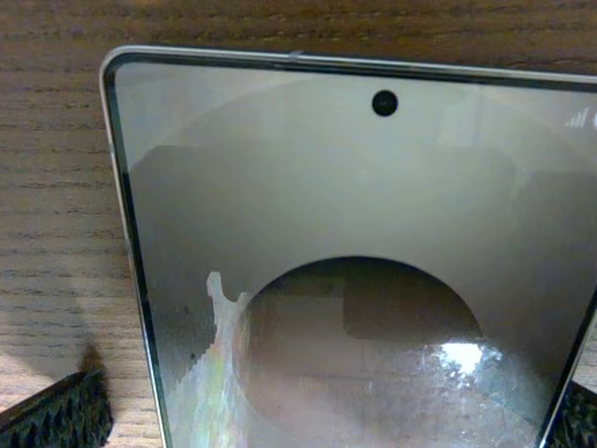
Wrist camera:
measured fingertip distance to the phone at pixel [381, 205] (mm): 49
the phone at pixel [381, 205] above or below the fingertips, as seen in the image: above
